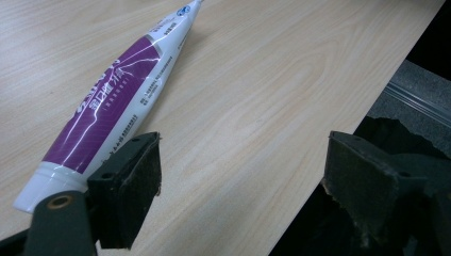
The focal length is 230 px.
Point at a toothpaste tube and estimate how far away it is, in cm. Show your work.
Location: (113, 109)
Endpoints: (91, 91), (137, 126)
Size in pixels = √((137 − 91)² + (126 − 91)²) = 58 px
Physical size ≈ 3.4 cm
Distance = focal length × physical size / size in pixels = 230 × 3.4 / 58 = 13.5 cm
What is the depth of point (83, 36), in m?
0.207
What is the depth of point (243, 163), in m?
0.153
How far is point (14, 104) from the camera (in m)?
0.162
